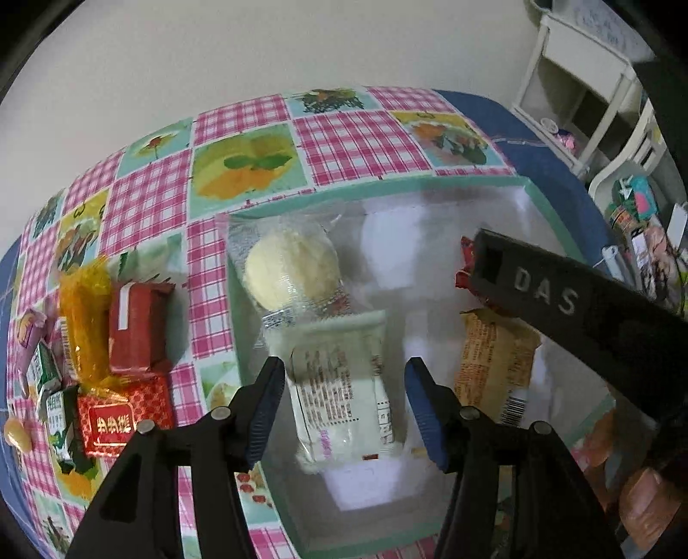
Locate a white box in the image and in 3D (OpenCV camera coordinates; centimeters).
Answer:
(513, 204), at (17.9, -9.5, 22.3)

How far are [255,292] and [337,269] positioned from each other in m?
0.05

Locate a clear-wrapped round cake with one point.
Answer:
[292,271]

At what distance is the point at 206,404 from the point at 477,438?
0.16m

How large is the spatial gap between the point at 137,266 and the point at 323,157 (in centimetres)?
20.5

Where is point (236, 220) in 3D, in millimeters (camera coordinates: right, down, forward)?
(-73, -51, 166)

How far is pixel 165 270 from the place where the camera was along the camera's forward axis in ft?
0.61

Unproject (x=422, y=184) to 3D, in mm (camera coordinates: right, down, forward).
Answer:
(67, -93, 202)

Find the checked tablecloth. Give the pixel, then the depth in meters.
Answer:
(353,138), 0.246 meters

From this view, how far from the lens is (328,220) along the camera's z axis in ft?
0.64

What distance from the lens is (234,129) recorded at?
9.83 inches

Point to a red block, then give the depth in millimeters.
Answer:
(137, 322), 140 millimeters

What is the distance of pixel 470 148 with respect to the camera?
0.26m

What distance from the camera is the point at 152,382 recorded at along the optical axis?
0.472ft

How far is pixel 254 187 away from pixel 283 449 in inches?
8.33

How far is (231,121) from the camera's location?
0.26m

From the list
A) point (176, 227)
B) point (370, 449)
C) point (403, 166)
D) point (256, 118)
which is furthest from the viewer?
point (256, 118)

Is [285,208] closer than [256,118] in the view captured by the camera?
Yes

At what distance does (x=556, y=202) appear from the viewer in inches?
9.58

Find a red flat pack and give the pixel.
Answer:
(111, 421)

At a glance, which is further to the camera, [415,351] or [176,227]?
[176,227]

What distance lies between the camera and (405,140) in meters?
0.25

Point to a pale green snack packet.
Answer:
(340,387)
